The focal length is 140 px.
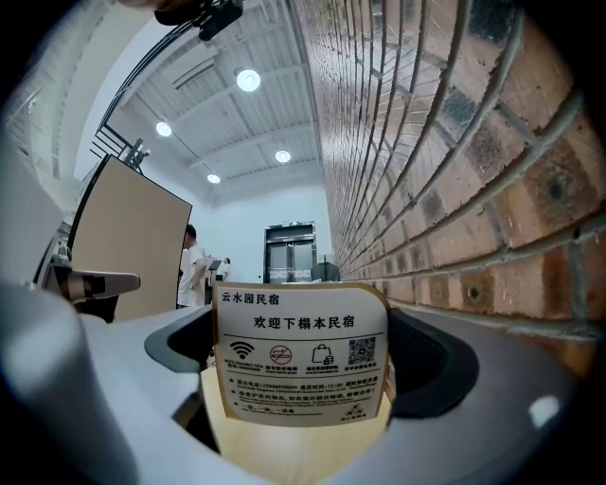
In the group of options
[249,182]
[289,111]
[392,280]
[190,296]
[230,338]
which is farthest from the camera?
[249,182]

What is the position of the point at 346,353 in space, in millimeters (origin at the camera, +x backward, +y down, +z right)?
(-65, 63, 24)

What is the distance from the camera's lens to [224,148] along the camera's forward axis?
4.236 meters

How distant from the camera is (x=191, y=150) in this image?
4025 mm

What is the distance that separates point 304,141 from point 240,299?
5702 mm

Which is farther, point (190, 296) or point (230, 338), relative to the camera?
point (190, 296)

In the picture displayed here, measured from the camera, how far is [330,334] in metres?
0.069

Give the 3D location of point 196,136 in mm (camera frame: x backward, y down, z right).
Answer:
(-3604, -3540, -3644)

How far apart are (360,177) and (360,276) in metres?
0.478

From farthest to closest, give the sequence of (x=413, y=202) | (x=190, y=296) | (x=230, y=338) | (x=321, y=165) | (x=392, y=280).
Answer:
(x=321, y=165)
(x=190, y=296)
(x=392, y=280)
(x=413, y=202)
(x=230, y=338)

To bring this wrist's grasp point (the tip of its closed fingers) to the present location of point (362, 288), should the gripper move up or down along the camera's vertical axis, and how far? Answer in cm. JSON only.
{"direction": "up", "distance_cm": 2.5}

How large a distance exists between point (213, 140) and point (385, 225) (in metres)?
5.985

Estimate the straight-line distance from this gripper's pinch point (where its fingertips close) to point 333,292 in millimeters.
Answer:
46

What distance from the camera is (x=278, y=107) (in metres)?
3.319

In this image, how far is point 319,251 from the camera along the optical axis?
460.9 centimetres

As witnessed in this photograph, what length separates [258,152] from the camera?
4807 mm

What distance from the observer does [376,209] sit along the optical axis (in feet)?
1.312

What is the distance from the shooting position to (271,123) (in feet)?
12.522

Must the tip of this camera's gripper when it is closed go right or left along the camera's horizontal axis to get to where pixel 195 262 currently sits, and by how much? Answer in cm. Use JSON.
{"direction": "left", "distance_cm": 95.8}

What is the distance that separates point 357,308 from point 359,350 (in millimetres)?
24

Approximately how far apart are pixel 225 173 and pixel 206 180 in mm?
1005

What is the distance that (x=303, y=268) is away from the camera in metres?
4.622

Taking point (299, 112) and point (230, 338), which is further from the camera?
point (299, 112)

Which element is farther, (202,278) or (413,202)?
(202,278)

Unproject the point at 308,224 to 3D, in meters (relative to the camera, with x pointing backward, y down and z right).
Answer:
(-4.907, -0.509, 0.200)

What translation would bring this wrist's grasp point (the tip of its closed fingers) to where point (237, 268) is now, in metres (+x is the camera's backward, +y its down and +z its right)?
(-4.870, 1.019, -2.410)

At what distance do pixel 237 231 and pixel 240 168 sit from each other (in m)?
2.730
